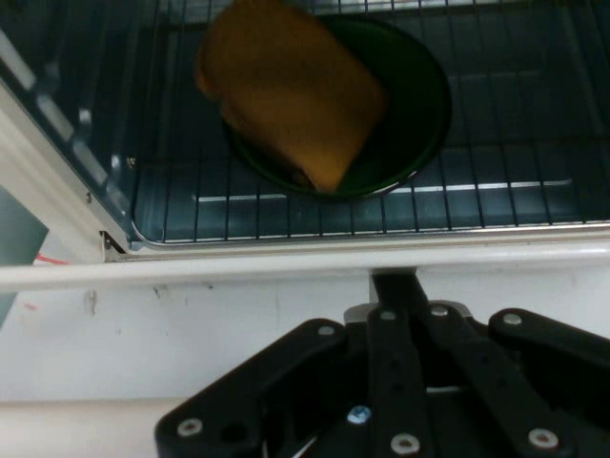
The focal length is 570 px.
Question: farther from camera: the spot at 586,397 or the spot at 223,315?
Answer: The more distant is the spot at 223,315.

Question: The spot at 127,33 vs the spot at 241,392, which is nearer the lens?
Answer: That's the spot at 241,392.

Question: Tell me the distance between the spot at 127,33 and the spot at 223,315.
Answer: My estimate is 225 mm.

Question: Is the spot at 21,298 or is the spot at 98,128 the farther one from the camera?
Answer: The spot at 21,298 is more distant.

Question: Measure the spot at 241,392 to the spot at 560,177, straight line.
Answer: 380 mm or so.

